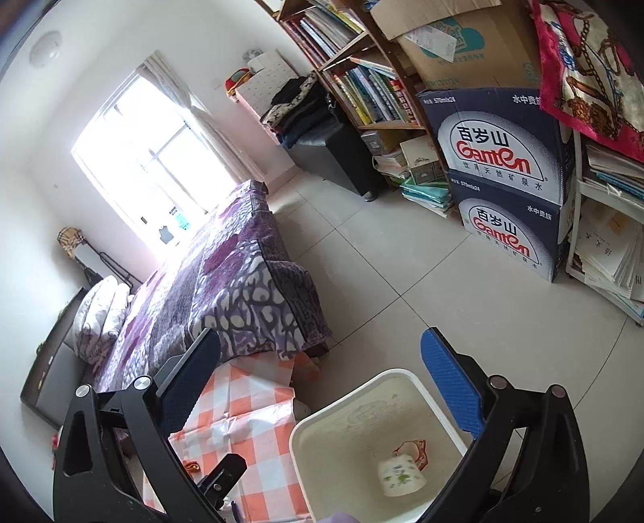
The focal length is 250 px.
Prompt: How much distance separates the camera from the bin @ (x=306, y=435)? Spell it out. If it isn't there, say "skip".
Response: Thirty-three centimetres.

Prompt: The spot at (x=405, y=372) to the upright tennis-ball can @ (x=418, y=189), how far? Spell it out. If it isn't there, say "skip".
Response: skip

